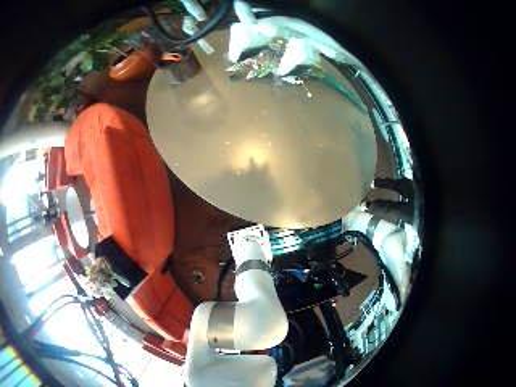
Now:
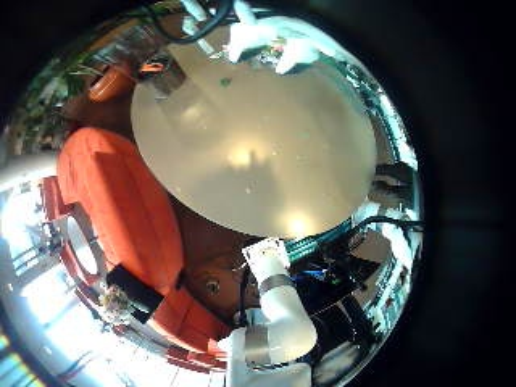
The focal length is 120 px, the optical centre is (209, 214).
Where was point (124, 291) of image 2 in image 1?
[110, 263]
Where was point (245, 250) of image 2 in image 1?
[230, 235]
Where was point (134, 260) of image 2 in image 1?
[125, 234]
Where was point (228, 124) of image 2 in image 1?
[232, 115]
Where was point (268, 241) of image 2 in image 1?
[253, 229]
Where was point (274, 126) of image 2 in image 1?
[274, 122]
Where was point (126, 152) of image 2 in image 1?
[135, 131]
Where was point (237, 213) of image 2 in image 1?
[228, 195]
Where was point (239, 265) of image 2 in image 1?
[225, 256]
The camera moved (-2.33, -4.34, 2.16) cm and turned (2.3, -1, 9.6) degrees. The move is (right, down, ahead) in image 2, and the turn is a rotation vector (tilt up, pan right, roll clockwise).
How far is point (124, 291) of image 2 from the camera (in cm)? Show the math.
Match in image 1: (110, 263)
Lens distortion: too large to triangulate
Depth ≈ 53.9 cm
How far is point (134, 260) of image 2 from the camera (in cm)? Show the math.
Match in image 1: (125, 234)
Lens distortion: too large to triangulate
Depth ≈ 61.1 cm
